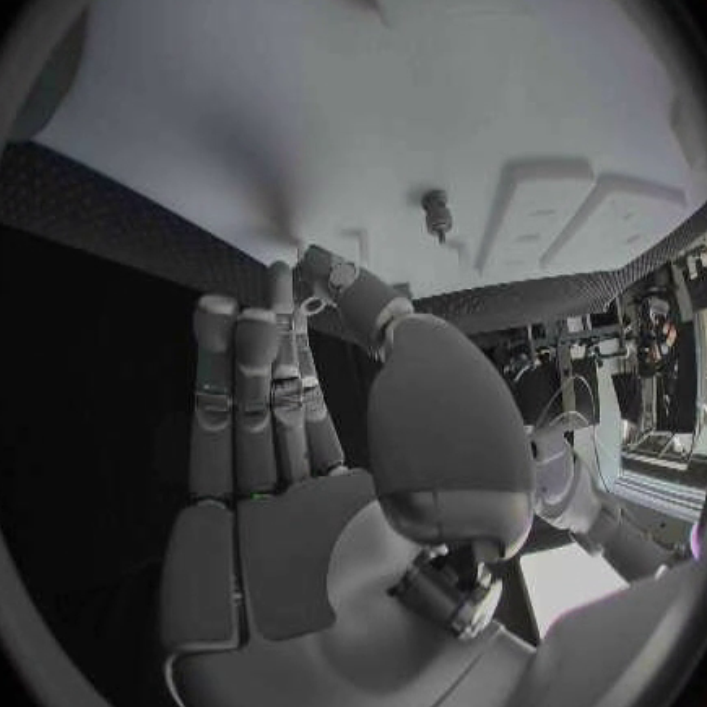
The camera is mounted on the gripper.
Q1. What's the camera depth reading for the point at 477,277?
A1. 20.0 centimetres

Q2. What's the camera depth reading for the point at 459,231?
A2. 12.9 centimetres

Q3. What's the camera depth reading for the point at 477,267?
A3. 17.5 centimetres

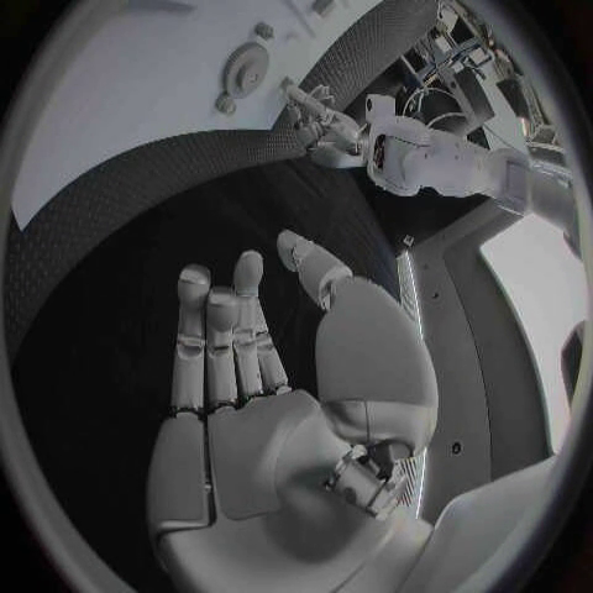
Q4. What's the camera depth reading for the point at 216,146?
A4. 21.1 centimetres

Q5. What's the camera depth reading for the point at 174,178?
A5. 18.5 centimetres

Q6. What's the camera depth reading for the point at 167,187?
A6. 18.3 centimetres

